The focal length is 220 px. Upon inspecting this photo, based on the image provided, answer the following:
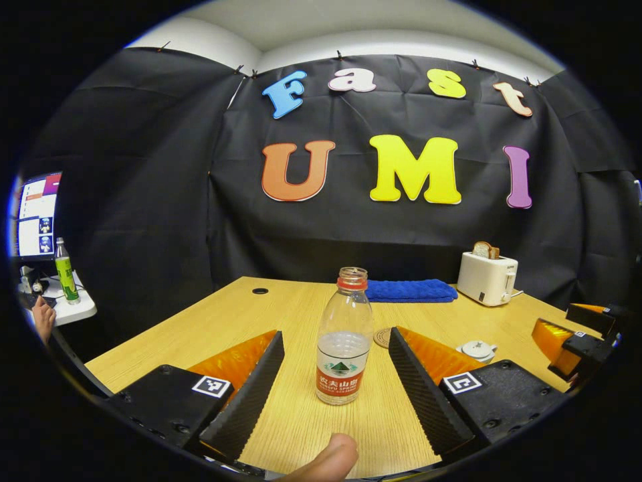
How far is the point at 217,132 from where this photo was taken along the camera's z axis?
0.782 meters

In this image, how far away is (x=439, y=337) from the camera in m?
0.350

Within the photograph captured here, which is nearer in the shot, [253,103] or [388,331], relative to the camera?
[388,331]

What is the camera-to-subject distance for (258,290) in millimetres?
636

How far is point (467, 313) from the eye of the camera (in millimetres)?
439

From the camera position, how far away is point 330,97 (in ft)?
2.439

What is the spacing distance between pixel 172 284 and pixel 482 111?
156.5cm

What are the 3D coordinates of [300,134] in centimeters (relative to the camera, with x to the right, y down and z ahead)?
(-9.2, -49.2, 77.5)

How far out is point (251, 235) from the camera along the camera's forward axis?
2.622 ft

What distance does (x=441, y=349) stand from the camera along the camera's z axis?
10.0 centimetres

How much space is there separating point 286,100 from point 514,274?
46.24 inches

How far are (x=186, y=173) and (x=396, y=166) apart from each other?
805mm

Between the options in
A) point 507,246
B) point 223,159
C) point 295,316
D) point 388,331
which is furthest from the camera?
point 223,159

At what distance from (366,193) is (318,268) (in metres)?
0.352

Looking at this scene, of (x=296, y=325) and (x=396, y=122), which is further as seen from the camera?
(x=396, y=122)

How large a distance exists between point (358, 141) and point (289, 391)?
84.7 centimetres

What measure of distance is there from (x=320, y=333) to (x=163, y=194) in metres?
0.778

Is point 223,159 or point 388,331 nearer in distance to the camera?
point 388,331

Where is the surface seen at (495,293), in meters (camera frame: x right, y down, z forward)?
(0.489, 0.168, 0.438)

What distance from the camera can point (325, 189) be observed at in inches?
29.50

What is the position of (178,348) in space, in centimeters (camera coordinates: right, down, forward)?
(-26.8, 21.8, 27.9)

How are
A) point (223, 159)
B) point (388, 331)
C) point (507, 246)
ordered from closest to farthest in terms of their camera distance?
point (388, 331)
point (507, 246)
point (223, 159)

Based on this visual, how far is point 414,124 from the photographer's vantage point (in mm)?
664
